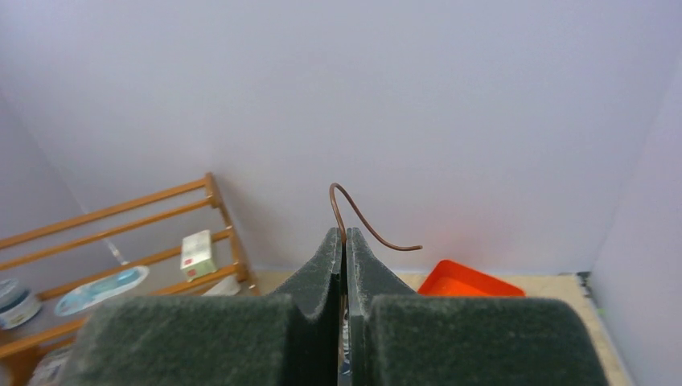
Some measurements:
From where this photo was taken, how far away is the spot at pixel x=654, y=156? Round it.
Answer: 0.56 m.
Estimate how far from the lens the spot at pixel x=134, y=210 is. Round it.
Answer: 0.67 m.
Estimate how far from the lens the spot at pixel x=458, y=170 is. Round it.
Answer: 0.65 m.
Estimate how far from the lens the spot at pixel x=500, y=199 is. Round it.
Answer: 0.68 m.
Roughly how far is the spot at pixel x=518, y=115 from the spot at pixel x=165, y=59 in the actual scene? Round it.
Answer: 0.61 m.
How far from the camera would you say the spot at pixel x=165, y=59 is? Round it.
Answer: 0.60 m.
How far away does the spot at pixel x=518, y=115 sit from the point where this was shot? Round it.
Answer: 0.58 m.
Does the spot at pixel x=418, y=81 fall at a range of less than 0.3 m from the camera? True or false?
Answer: False.
